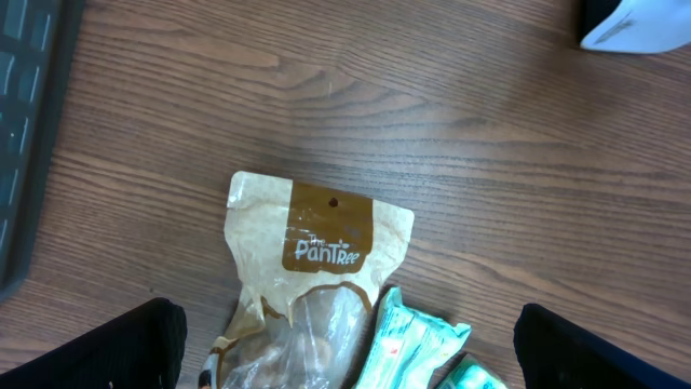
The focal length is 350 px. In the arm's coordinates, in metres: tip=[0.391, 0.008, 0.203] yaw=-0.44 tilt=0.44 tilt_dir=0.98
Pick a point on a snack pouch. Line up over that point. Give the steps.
Snack pouch: at (317, 239)
Going straight down, the gripper lands at: (329, 238)
Offset right in the picture ≈ -0.008 m
Offset up in the picture ≈ 0.000 m
Picture right, in the arm's axes = (cos(yaw), sin(yaw)) = (cos(-0.44), sin(-0.44)) = (0.905, -0.426)
Picture up, in the arm's axes = (-sin(yaw), cos(yaw)) = (0.426, 0.905)
Move = offset right × picture right + offset up × picture up = -0.008 × (0.905, -0.426) + 0.000 × (0.426, 0.905) = (-0.007, 0.003) m
Goal = tip + move = (0.391, 0.008) + (-0.007, 0.003) = (0.384, 0.011) m
Length of the move = √((-0.007)² + 0.003²) = 0.008 m
Lined up already (within 0.02 m)? 0.008 < 0.02, so yes
